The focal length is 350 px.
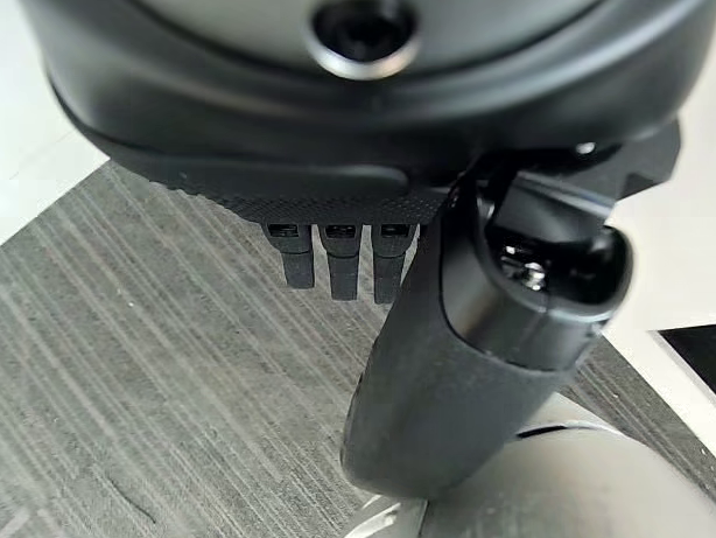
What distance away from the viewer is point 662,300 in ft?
1.346

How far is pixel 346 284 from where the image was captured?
170mm

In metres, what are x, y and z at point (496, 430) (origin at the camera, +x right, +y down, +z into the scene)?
(0.026, 0.030, 0.064)

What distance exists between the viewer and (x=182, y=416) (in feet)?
1.854

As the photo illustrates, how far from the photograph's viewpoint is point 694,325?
39.2 cm

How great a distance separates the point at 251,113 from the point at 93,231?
693 mm

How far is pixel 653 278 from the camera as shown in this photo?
401 millimetres

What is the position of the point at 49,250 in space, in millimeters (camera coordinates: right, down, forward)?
(-513, -30, 602)

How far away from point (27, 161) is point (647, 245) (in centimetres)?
83.0

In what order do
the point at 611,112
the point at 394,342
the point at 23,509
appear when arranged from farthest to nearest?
the point at 23,509 > the point at 394,342 > the point at 611,112

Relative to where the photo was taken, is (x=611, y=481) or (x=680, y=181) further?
(x=680, y=181)

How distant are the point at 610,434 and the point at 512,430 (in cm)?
4.6

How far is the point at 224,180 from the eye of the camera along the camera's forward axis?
66mm

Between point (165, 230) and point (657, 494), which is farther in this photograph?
point (165, 230)

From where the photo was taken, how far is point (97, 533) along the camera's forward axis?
53.9 cm

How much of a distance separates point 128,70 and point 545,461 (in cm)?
10.7

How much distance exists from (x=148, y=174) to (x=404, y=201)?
1.93 inches

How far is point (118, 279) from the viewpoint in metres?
0.590

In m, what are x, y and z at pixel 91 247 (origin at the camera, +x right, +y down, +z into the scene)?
(-0.440, -0.034, 0.598)

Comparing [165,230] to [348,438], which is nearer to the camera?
[348,438]

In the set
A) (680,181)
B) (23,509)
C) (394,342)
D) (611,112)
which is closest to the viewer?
(611,112)

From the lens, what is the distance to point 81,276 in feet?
1.952

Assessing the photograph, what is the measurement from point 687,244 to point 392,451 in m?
0.423
